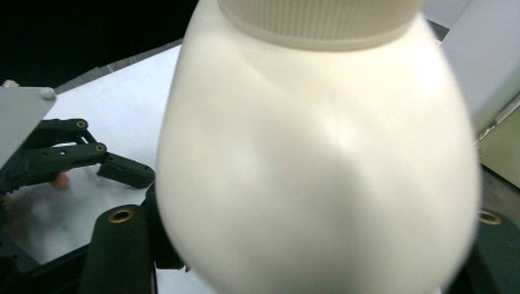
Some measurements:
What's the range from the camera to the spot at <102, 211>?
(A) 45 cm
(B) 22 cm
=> B
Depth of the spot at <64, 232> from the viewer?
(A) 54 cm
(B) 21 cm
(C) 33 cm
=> B
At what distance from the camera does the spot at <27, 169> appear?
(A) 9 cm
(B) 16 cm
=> B
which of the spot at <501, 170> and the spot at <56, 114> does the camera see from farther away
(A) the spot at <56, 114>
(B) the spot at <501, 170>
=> A
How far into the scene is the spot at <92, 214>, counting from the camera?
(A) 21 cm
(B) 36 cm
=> A
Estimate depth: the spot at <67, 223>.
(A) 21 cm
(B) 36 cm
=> A
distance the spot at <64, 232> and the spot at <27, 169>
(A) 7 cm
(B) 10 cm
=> A
